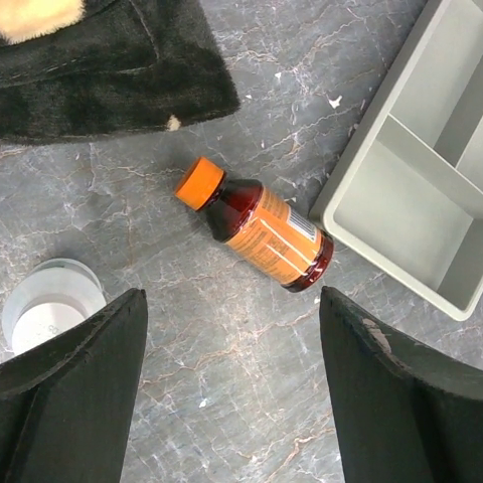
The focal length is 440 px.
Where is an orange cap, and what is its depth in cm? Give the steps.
Location: (202, 180)
Endpoints: (185, 203), (213, 164)
Span in pixels = √((213 - 185)² + (203 - 164)²) = 48 px
Actual span ≈ 2.8 cm
Depth = focal length × actual span / span in pixels = 440 × 2.8 / 48 = 25.7 cm
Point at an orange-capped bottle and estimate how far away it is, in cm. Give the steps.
Location: (256, 223)
Endpoints: (185, 174), (323, 270)
Span in pixels = √((323 - 185)² + (270 - 174)²) = 168 px
Actual span ≈ 9.9 cm
Depth = focal length × actual span / span in pixels = 440 × 9.9 / 168 = 25.9 cm
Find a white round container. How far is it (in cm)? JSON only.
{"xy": [56, 297], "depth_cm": 17.3}
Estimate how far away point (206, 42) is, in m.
0.268
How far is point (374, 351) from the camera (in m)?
0.090
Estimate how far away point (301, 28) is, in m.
0.294
